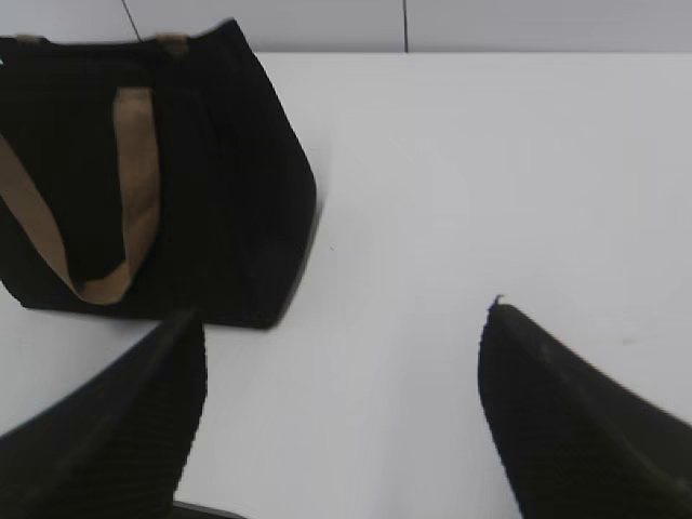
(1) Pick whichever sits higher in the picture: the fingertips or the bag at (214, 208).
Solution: the bag at (214, 208)
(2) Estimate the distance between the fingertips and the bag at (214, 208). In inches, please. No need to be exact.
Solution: 9 inches
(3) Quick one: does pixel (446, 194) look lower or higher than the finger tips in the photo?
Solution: higher
